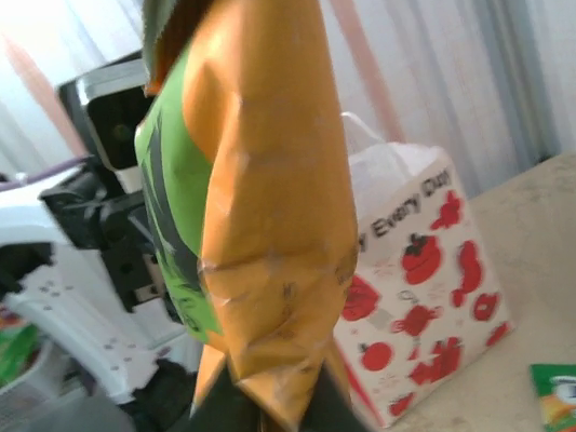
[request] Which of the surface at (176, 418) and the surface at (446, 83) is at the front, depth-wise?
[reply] the surface at (176, 418)
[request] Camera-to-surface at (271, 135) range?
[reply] approximately 6.7 centimetres
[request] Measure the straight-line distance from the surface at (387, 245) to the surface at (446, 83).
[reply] approximately 50.9 centimetres
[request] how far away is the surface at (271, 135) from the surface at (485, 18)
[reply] approximately 84.8 centimetres
